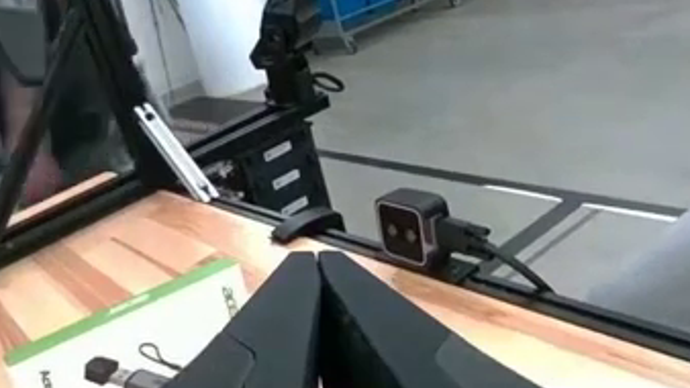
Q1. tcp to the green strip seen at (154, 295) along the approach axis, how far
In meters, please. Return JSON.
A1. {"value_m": 0.194}

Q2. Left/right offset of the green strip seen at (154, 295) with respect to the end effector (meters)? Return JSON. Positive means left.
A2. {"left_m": 0.064}

